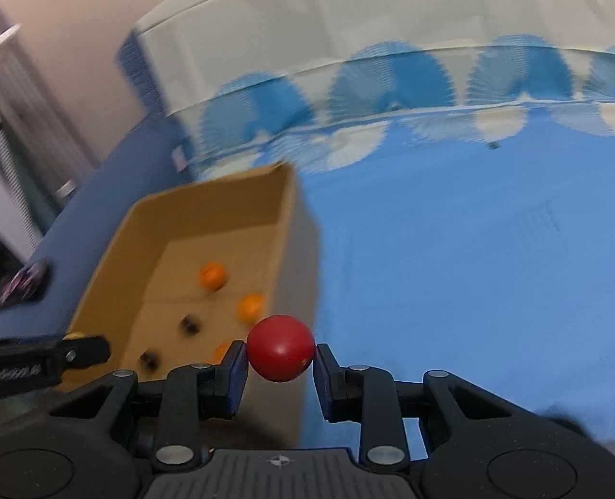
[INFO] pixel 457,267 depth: 43.0 cm
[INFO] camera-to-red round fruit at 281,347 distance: 12.3 cm
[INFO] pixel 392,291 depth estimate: 44.1 cm
